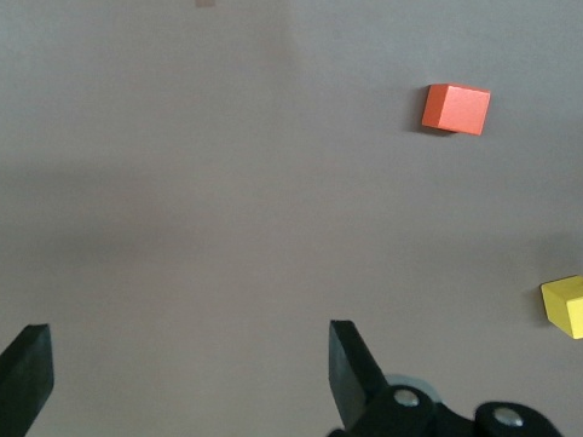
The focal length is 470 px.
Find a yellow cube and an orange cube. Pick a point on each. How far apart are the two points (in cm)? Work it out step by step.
Yellow cube: at (575, 299), depth ≈ 52.8 cm
Orange cube: at (456, 108), depth ≈ 50.4 cm
Difference across the image ≈ 26.1 cm
Depth difference = 52.8 − 50.4 = 2.4 cm
Straight-line distance = √(difference across the image² + depth difference²) = √(26.1² + 2.4²) = 26.2 cm
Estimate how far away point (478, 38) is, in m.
0.54
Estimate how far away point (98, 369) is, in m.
0.61
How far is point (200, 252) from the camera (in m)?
0.58
